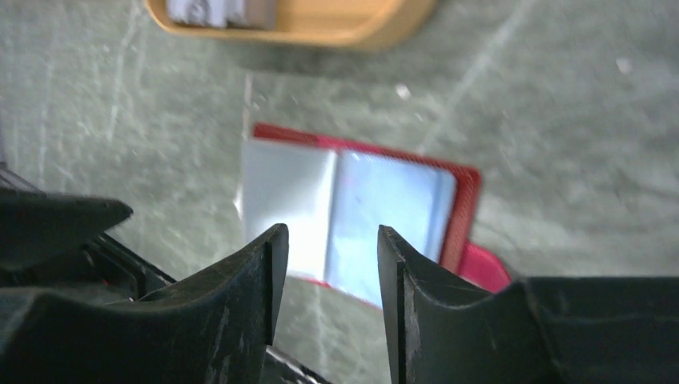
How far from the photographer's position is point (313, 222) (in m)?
0.234

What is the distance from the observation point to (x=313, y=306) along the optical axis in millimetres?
262

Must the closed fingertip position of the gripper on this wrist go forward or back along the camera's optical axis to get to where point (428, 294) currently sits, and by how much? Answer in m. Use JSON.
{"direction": "back", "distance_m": 0.078}

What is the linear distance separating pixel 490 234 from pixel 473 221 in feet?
0.035

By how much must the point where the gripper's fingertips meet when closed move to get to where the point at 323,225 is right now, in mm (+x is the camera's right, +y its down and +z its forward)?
(-9, 4, 81)

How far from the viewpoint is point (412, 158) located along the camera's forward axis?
0.198 m

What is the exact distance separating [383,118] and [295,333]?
0.185 m

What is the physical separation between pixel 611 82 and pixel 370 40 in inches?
4.19

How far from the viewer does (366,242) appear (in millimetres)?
217

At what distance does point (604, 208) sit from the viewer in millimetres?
156

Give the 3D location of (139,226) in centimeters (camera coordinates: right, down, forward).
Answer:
(-22.0, 3.9, 36.9)

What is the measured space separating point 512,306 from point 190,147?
306 mm

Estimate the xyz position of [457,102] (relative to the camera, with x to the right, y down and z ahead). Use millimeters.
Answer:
(58, -46, 180)

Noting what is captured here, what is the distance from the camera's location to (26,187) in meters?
0.508

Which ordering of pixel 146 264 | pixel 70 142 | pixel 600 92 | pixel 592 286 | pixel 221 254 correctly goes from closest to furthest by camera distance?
pixel 592 286 < pixel 600 92 < pixel 221 254 < pixel 146 264 < pixel 70 142

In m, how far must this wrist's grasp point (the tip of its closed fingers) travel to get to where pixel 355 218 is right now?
0.069

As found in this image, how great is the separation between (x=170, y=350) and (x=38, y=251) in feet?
0.617

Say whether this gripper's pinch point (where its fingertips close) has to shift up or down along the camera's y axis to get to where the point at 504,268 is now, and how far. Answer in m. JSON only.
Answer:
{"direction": "down", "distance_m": 0.023}

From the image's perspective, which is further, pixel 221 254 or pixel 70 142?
pixel 70 142

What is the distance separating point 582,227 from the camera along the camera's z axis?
0.163m

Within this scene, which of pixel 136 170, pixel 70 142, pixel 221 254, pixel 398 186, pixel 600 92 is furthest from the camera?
pixel 70 142

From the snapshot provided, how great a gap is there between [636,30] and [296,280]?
241 millimetres

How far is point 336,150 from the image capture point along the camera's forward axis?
0.218m

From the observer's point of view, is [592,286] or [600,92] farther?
[600,92]

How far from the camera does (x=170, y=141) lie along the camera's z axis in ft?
1.020

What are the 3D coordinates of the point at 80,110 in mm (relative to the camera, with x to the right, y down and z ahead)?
(-296, -90, 384)
